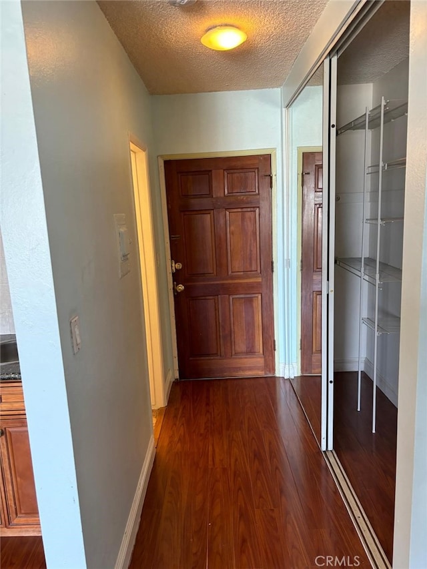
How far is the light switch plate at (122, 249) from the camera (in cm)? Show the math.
Edge pixels: (120, 214), (126, 275)
Actual size ≈ 30.5 cm
Size in the image = √((126 - 120)² + (275 - 214)²) = 61 px
Focal length ≈ 370 px
Distance = focal length × actual size / size in the image = 370 × 30.5 / 61 = 185.0 cm
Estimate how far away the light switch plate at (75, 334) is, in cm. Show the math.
Edge pixels: (73, 316), (77, 352)
Actual size ≈ 11.6 cm
Size in the image = √((77 - 73)² + (352 - 316)²) = 36 px
Distance = focal length × actual size / size in the image = 370 × 11.6 / 36 = 119.2 cm
